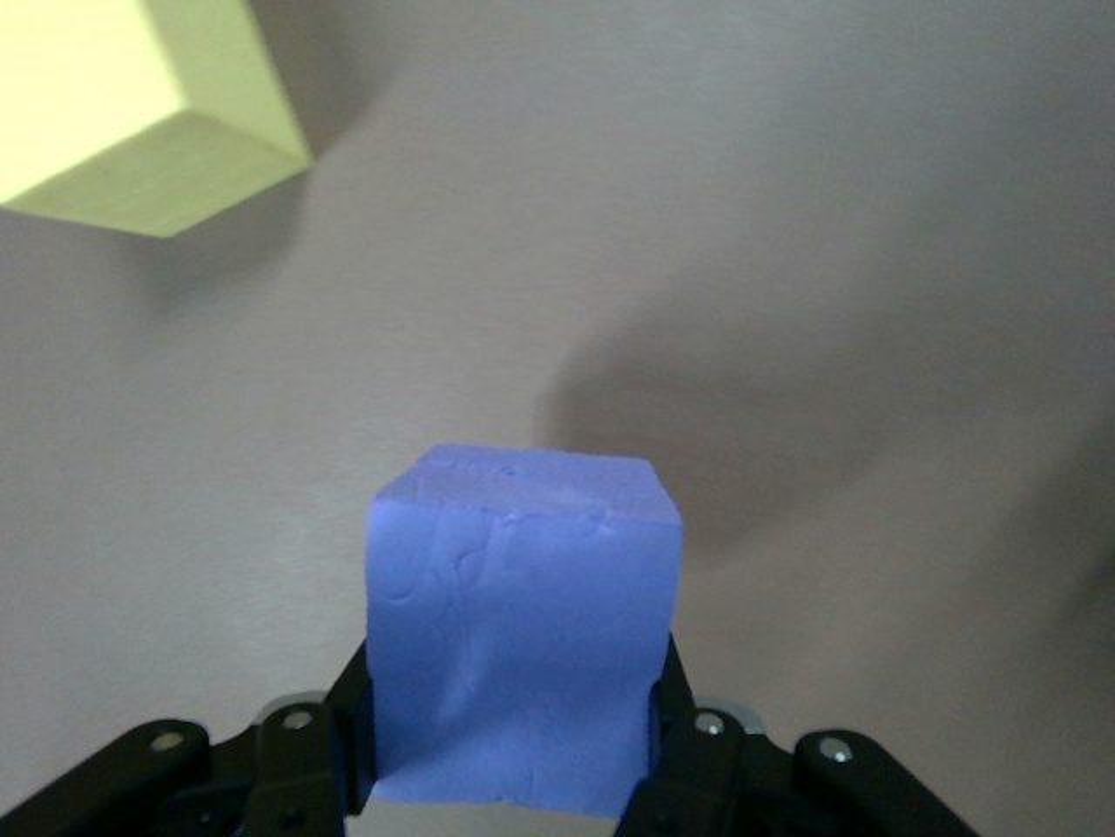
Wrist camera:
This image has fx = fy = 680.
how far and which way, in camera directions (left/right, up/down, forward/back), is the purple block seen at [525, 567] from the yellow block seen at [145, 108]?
9 cm to the right; 10 cm down; 4 cm back
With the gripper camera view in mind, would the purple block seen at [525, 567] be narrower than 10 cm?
Yes
